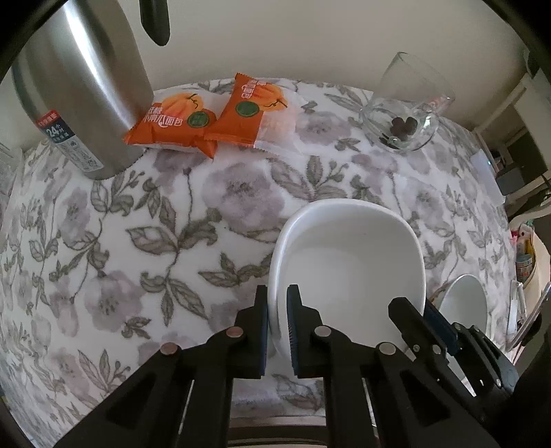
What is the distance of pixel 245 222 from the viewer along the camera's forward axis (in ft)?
0.592

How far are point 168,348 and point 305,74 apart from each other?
1.207 ft

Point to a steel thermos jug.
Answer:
[79,86]

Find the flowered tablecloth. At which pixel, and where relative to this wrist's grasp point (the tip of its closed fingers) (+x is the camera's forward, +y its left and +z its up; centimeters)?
(121, 241), offset (3.3, 14.6, 3.0)

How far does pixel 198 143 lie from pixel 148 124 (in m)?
0.057

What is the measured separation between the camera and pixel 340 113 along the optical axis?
23.1cm

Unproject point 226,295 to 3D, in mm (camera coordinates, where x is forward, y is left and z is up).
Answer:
(164, 39, -47)

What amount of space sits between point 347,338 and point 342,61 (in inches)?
14.24

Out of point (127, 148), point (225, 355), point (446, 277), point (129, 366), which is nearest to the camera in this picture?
point (225, 355)

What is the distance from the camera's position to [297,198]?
0.191m

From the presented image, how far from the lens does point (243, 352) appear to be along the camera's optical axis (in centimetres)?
7.2

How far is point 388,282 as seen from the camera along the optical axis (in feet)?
0.478

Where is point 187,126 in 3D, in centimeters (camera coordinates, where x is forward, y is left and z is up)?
(16.3, 8.0, 10.1)

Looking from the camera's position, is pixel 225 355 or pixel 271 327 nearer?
pixel 225 355

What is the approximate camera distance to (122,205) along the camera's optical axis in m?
0.172

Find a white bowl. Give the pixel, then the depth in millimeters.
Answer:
(348, 262), 167 millimeters

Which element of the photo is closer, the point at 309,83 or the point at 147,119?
the point at 147,119

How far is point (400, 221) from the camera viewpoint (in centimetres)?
12.8

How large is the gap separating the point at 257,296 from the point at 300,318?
26 millimetres

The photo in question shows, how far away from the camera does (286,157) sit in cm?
19.9
